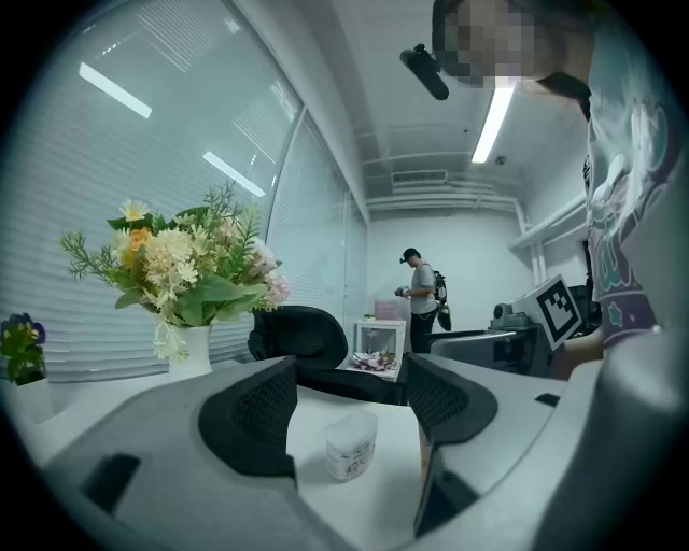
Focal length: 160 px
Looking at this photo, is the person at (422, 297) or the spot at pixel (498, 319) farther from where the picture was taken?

The person at (422, 297).

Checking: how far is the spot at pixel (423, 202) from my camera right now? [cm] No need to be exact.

252 cm.

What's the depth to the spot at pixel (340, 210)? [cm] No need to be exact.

161 cm.

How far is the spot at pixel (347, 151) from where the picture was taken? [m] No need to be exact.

1.70 m.

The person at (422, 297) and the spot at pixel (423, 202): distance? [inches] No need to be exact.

68 in.

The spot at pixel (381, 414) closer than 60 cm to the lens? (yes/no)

Yes.

